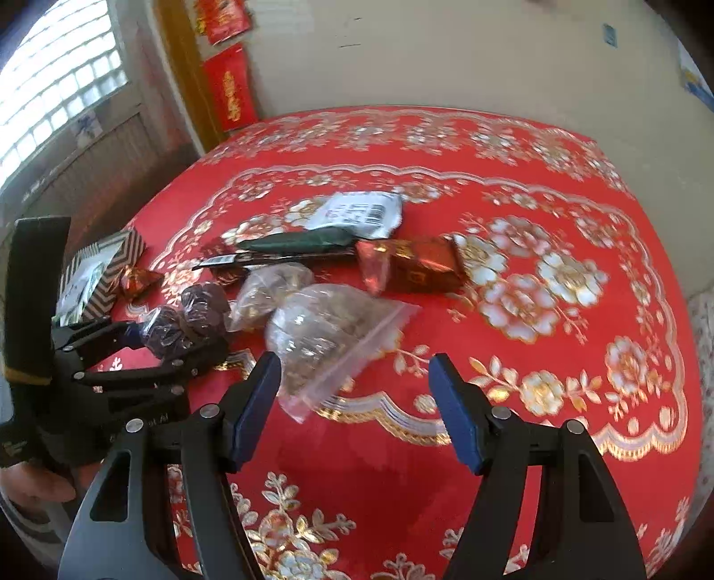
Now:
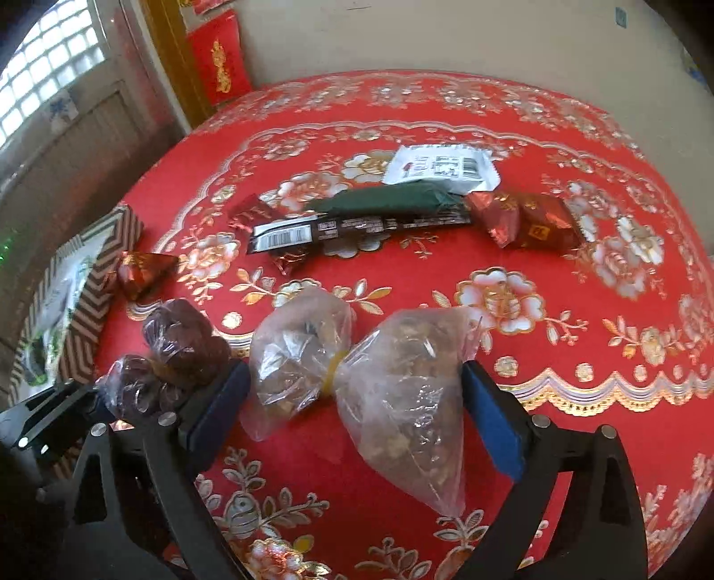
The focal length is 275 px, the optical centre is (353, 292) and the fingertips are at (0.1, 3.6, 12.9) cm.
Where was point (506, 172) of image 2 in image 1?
[422, 214]
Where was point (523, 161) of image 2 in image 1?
[451, 201]
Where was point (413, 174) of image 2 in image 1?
[328, 220]
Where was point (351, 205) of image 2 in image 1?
[264, 248]
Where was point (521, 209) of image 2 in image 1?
[393, 258]
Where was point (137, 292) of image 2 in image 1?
[133, 297]
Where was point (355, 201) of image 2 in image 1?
[268, 245]
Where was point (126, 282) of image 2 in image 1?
[125, 288]
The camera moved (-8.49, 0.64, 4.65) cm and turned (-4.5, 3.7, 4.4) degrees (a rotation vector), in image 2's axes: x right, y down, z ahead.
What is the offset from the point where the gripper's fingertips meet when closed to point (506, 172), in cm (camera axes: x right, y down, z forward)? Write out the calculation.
Same point in image 1: (422, 214)
Lens distortion: too large to triangulate
Depth ≈ 19.0 cm
Right of the camera ≈ 12.9 cm
Down from the camera ≈ -10.0 cm
Offset = (right, down, depth) − fingertips = (12.9, -10.0, 19.0) − (0.1, 3.6, 12.9) = (12.8, -13.6, 6.1) cm
Between the fingers? no
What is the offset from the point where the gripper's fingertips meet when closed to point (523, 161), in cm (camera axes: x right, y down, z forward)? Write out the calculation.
Same point in image 1: (451, 201)
Lens distortion: too large to triangulate
Depth ≈ 19.8 cm
Right of the camera ≈ 15.7 cm
Down from the camera ≈ -12.1 cm
Offset = (right, down, depth) − fingertips = (15.7, -12.1, 19.8) − (0.1, 3.6, 12.9) = (15.6, -15.7, 6.9) cm
Between the fingers? no
